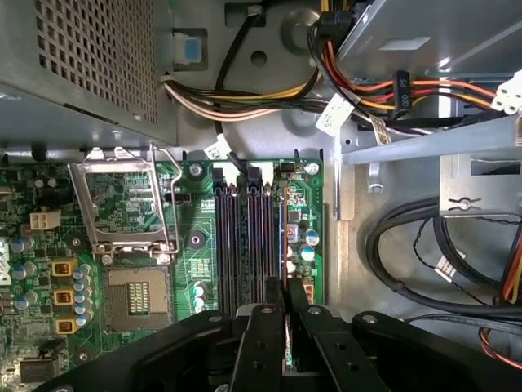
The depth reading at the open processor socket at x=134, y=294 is 0.203 meters.
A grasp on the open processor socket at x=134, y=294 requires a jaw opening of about 0.040 meters.
